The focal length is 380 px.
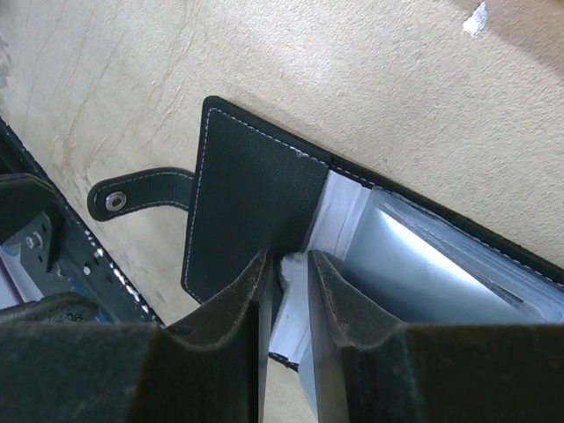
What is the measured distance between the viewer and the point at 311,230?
141 millimetres

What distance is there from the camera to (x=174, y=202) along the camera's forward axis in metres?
0.193

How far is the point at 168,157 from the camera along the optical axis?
0.190 meters

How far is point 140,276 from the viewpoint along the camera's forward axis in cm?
24.8

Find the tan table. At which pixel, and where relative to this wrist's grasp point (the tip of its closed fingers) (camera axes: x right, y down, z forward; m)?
(442, 88), offset (0.042, -0.052, -0.043)

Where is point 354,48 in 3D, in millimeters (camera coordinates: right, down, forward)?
(22, -50, 118)

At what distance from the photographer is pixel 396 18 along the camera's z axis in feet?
0.353

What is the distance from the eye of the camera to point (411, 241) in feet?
0.376

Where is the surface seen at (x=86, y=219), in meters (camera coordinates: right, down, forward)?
(-0.135, 0.006, 0.269)

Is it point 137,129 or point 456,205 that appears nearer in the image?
point 456,205

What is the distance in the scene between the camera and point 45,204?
15.5cm

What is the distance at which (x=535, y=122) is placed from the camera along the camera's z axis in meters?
0.095

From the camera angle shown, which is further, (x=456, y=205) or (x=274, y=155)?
(x=274, y=155)

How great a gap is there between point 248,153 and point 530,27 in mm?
95

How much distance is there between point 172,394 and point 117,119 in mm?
193

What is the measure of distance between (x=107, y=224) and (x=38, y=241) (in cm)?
10.0

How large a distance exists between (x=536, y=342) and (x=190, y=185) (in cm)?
16.7

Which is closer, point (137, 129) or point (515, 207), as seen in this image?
point (515, 207)
